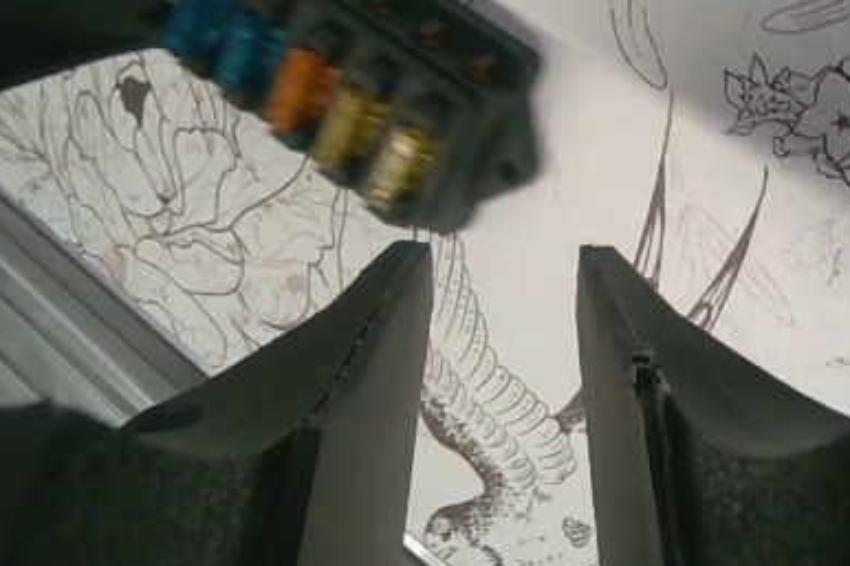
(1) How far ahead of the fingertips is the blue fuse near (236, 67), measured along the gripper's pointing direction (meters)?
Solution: approx. 0.067 meters
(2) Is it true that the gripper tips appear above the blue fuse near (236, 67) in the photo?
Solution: no
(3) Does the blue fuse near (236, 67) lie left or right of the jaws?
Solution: left
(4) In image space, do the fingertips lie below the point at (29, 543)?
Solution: no
